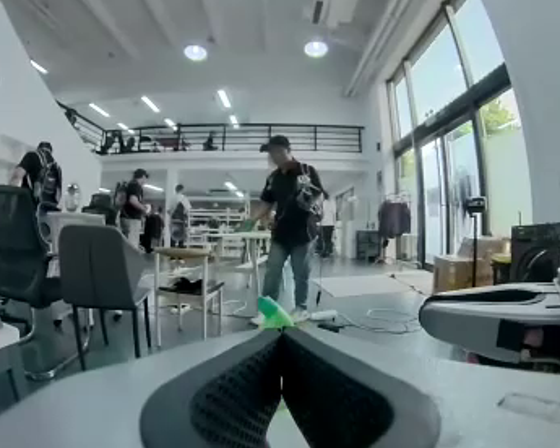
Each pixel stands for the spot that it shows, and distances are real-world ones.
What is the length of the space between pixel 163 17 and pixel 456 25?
6.281m

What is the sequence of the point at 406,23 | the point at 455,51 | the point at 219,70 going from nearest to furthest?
the point at 455,51 < the point at 406,23 < the point at 219,70

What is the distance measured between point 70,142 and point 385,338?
5400 millimetres

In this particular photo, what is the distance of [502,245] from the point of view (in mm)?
2134

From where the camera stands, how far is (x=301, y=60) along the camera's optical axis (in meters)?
5.651

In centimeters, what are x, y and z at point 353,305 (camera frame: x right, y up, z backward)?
(77.3, -88.4, -250.8)

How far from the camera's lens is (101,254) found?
0.983 meters

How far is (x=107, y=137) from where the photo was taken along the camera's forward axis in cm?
580.2

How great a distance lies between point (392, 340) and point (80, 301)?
2013 mm

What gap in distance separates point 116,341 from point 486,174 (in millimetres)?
4256

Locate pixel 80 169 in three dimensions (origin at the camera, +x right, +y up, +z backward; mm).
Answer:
(-3786, 951, -3799)

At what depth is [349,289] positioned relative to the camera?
3135 millimetres

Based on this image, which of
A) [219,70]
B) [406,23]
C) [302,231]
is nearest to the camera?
[302,231]

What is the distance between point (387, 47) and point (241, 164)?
4.270 meters

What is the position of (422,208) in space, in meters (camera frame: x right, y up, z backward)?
(2.657, 0.250, -4.151)

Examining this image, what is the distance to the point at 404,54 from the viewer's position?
3.984 meters

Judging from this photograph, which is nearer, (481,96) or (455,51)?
(481,96)

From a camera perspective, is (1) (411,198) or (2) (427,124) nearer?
(2) (427,124)

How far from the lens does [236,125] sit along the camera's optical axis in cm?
600.8

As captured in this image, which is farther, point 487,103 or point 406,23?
point 406,23

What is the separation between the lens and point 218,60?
556.3cm

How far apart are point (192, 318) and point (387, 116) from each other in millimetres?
5544

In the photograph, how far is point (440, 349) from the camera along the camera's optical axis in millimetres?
1448
